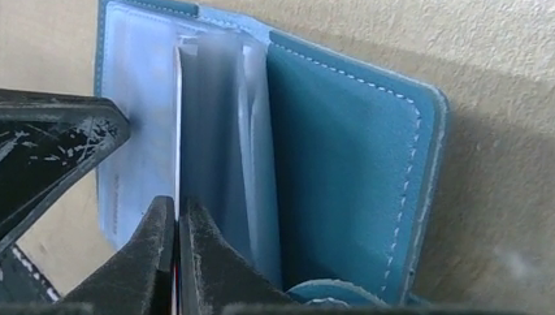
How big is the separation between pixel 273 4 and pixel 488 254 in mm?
80

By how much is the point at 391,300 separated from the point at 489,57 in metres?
0.06

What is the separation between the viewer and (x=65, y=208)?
0.900 ft

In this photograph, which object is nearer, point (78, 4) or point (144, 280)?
point (144, 280)

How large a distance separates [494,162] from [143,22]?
0.360 feet

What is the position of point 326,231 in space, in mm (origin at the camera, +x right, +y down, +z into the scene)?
(12, 18, 146)

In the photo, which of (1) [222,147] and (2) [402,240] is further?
(1) [222,147]

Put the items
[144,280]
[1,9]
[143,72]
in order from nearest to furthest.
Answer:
[144,280] → [143,72] → [1,9]

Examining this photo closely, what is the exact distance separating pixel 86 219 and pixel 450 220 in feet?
0.59

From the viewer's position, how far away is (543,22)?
0.11 metres

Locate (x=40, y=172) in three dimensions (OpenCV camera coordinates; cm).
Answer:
(-7.5, 0.5, 17.1)

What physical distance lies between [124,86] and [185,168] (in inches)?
2.19

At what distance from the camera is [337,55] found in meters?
0.14

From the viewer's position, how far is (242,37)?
0.497ft

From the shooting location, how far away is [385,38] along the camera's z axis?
0.13 m

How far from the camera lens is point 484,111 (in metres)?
0.12

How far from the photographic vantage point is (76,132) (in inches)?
6.77

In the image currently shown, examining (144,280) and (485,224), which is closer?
(144,280)

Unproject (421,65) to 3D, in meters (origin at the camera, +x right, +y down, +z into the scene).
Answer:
(0.030, -0.020, 0.127)

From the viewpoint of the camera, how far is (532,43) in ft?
0.36

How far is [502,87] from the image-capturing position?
0.382 ft

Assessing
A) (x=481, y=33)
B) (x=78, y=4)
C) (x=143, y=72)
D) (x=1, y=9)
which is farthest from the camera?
(x=1, y=9)

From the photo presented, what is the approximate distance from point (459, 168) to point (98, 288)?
79mm
